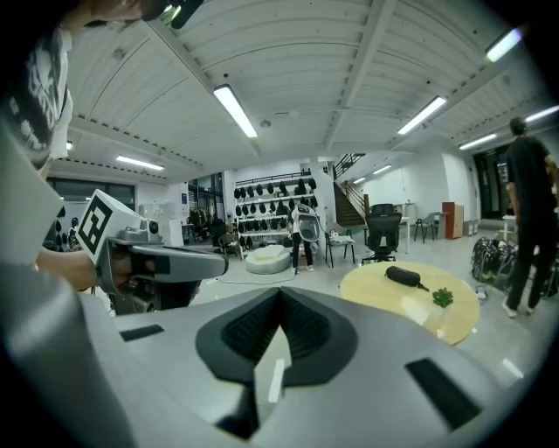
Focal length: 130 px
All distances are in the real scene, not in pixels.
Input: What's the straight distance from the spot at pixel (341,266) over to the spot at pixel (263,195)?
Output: 7.4 ft.
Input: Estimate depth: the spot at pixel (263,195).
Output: 10.1 ft.
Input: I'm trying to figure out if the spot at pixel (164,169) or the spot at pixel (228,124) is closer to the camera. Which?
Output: The spot at pixel (228,124).
